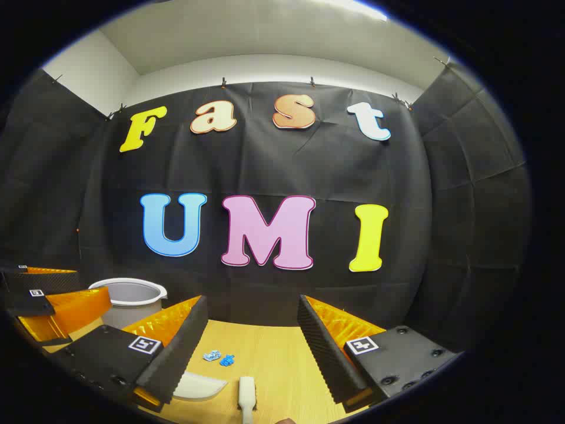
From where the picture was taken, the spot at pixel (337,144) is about 76.6 centimeters away.
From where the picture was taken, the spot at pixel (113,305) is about 24.2 centimeters away.
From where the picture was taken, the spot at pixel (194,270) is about 67.4 centimeters away.
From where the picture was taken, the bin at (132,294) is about 40.1 centimeters away.
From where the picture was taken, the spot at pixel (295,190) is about 72.0 centimeters away.
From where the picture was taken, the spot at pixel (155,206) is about 69.1 centimeters away.
